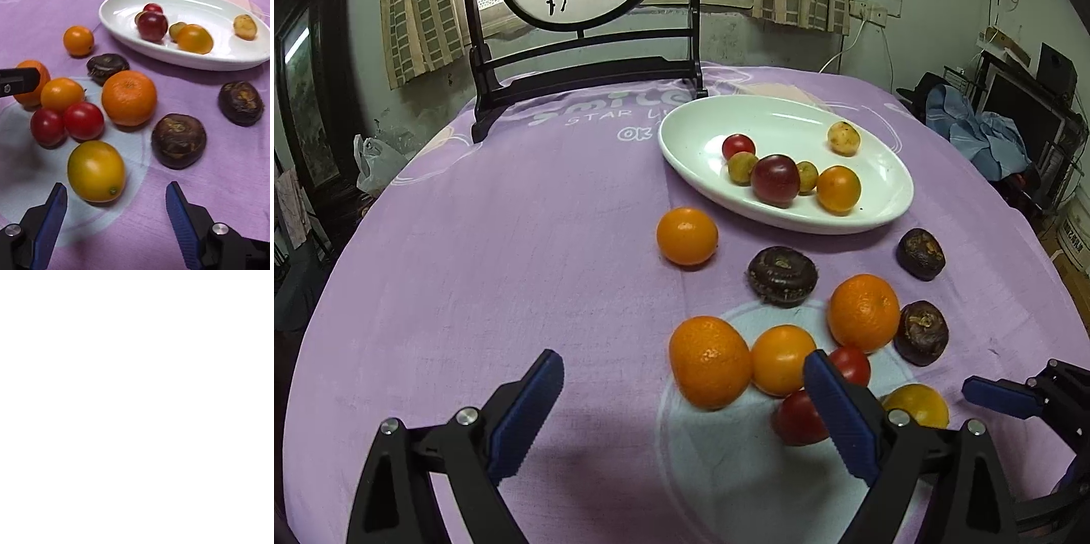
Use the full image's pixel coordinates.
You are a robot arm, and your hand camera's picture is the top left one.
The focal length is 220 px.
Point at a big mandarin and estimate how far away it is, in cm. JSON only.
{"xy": [129, 97], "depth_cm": 16.1}
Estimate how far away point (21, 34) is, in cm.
30.9
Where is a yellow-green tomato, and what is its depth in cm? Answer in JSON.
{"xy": [95, 171], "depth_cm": 12.3}
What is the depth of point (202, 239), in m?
0.07
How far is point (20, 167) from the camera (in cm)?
16.2
